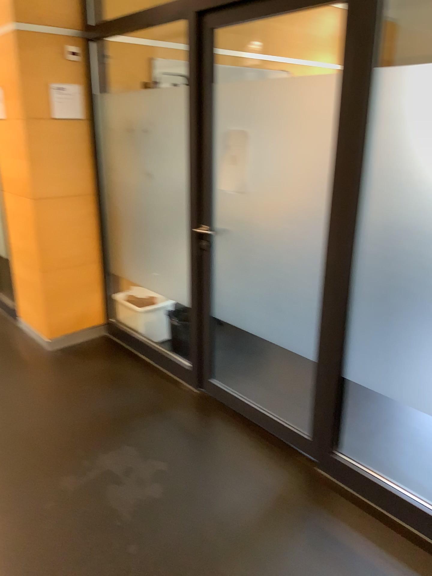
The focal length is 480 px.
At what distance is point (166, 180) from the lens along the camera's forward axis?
289 centimetres

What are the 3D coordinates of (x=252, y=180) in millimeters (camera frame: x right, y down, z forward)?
(176, -484, 2283)

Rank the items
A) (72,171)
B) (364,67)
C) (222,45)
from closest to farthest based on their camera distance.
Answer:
(364,67)
(72,171)
(222,45)

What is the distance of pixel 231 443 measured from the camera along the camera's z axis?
8.10ft

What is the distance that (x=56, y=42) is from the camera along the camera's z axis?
304 centimetres

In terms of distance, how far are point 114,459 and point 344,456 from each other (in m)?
1.09

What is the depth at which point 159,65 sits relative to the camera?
132 inches

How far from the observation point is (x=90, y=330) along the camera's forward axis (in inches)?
142

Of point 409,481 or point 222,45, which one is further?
point 222,45

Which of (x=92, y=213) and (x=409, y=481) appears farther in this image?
(x=92, y=213)

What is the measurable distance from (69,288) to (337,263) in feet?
7.19

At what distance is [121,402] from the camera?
111 inches

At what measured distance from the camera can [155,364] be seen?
3244 millimetres

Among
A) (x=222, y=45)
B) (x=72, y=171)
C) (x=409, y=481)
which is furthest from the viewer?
(x=222, y=45)

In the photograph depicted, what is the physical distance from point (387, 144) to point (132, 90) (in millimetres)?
2112

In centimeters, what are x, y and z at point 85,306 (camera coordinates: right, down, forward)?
(-96, 18, 356)

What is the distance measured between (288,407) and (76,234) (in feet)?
6.14

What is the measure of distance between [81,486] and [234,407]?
3.10ft

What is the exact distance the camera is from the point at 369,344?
1966mm

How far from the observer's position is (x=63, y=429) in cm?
255

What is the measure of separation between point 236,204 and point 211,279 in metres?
0.51

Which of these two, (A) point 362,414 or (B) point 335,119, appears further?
(A) point 362,414

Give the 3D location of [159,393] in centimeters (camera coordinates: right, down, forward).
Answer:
(-34, 68, 291)
